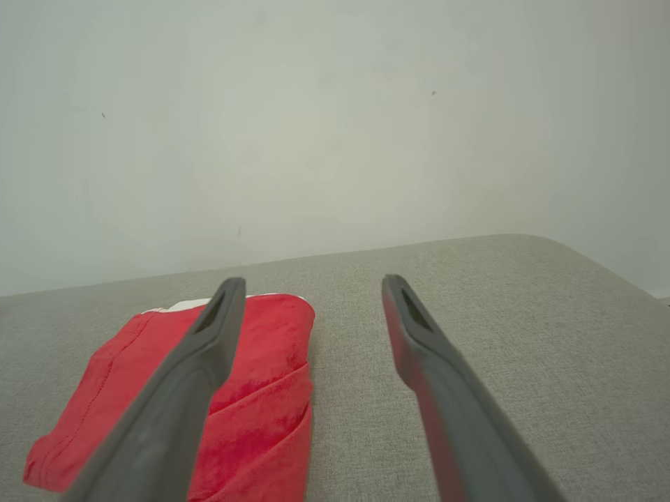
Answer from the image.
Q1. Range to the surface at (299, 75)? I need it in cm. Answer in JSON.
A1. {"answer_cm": 56.6}

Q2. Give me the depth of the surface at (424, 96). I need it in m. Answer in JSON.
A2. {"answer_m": 0.585}

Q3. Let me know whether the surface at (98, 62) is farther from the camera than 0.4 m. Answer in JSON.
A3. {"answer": true}

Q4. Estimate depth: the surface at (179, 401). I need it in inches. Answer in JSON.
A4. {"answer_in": 2.7}

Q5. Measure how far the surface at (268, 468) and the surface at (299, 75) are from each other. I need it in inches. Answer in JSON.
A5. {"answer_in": 22.1}

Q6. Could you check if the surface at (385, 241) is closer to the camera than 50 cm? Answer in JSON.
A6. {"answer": false}

